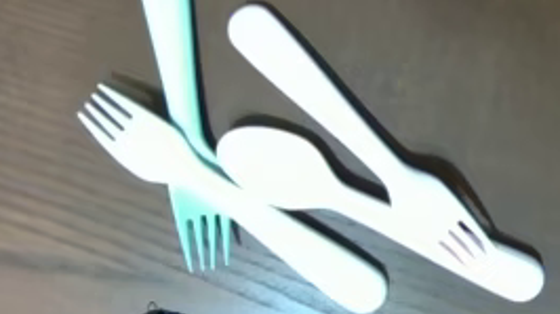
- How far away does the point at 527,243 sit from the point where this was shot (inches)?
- 12.1 inches
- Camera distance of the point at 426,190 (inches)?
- 11.7 inches
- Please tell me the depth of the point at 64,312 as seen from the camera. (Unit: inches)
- 13.8 inches
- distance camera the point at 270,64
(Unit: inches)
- 12.5 inches
